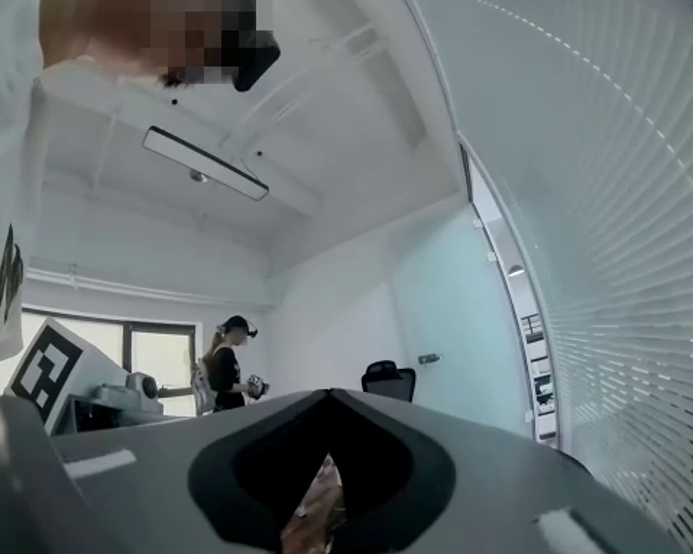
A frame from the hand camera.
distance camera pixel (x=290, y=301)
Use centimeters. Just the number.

321.3

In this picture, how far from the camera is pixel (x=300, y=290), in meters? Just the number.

3.151

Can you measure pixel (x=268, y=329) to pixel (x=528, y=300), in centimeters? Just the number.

379.6

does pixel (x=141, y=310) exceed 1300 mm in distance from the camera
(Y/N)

Y

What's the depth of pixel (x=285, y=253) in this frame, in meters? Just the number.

3.508

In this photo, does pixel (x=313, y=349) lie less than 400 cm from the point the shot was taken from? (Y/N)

Y

